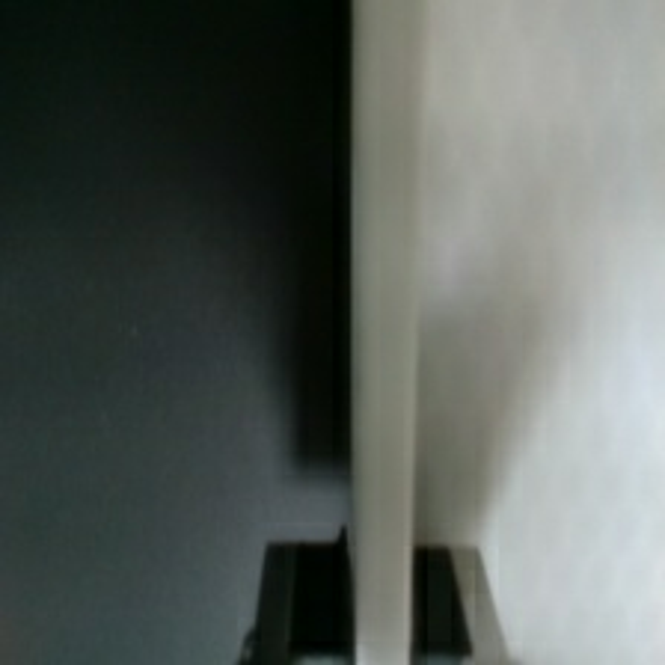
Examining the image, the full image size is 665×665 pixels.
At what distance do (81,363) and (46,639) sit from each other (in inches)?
1.66

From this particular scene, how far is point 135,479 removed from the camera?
0.094 metres

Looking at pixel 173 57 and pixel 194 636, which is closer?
pixel 173 57

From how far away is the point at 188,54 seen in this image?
0.079 metres

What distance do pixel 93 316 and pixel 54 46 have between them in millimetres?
27

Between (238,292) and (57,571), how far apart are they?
5.5 cm

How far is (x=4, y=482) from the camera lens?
0.096 m

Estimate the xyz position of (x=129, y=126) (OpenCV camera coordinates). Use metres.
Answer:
(-0.036, -0.020, 0.081)

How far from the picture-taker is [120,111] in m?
0.081

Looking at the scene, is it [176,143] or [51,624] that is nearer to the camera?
[176,143]

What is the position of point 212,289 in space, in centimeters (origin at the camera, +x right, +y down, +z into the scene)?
(-2.3, -0.4, 8.6)

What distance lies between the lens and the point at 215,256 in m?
0.085

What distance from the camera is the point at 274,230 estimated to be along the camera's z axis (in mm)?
84

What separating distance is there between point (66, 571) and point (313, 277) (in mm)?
65

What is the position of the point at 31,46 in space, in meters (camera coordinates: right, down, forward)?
(-0.052, -0.027, 0.079)

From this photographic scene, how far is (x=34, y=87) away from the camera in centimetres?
8.1

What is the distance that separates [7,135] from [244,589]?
0.065 meters

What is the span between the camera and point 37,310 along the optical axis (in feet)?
0.286

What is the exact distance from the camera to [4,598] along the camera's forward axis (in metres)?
0.103

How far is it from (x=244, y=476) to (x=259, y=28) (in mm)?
47
